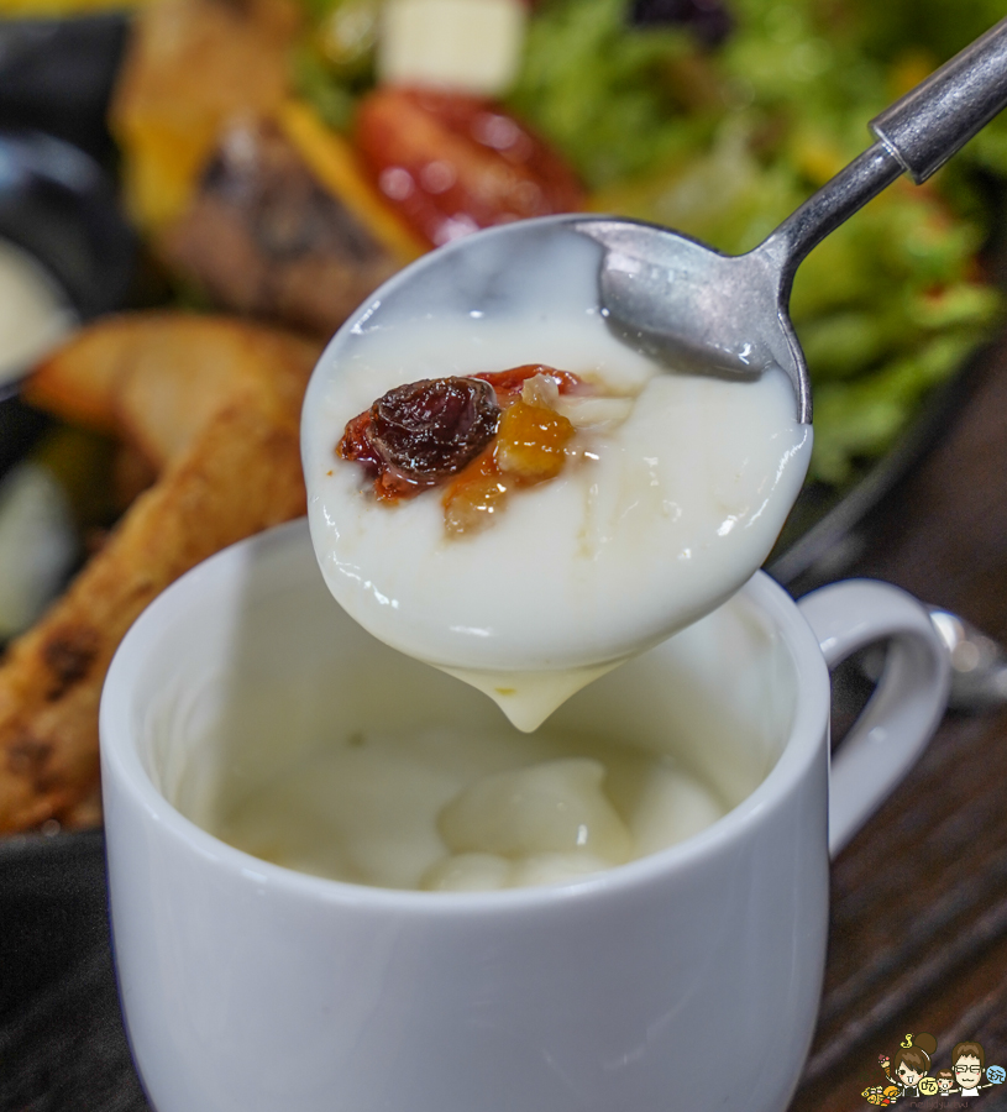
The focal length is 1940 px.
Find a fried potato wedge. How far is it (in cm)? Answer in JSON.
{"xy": [166, 374], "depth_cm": 25.1}
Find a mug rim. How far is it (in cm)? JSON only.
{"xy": [410, 898], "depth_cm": 12.6}
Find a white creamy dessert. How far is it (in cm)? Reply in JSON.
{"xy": [566, 528], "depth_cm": 14.2}
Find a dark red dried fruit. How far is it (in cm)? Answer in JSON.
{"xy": [421, 433], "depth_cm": 14.3}
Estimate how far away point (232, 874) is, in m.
0.13
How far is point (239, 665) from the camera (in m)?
0.16
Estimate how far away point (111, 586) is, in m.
0.20
